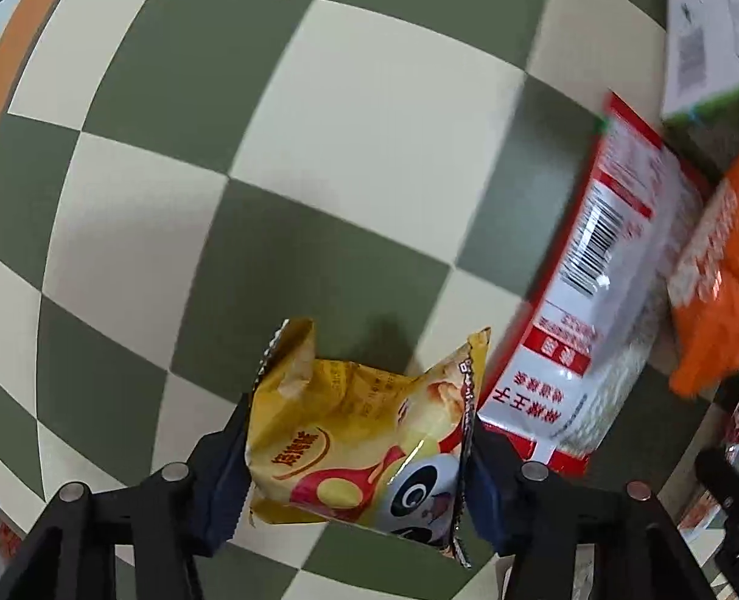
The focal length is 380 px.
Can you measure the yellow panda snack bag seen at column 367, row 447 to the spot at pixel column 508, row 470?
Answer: about 3.4 cm
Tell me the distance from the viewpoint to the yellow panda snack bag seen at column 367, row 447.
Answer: about 8.4 cm
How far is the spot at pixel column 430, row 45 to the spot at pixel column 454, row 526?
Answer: about 15.5 cm
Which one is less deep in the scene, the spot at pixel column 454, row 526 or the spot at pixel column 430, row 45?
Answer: the spot at pixel column 454, row 526
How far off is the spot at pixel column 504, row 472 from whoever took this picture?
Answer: about 7.6 cm
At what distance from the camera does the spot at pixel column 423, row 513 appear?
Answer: about 8.1 cm
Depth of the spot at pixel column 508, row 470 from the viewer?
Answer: about 7.7 cm
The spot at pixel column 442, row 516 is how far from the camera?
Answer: about 8.2 cm
